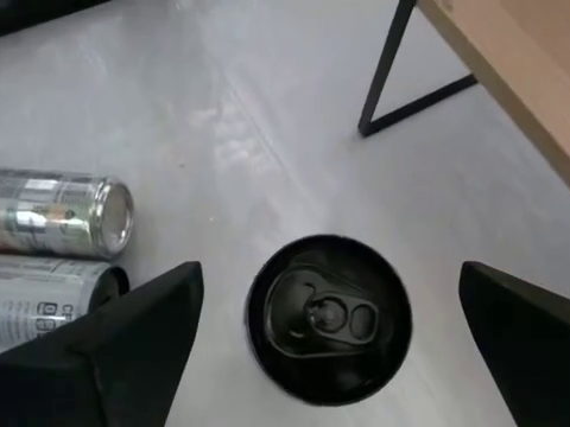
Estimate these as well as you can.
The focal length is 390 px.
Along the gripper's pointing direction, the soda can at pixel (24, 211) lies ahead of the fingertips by 0.123 m.
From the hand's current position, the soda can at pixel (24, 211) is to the left.
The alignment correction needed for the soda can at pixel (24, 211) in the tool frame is 0.181 m to the left and 0.026 m down.
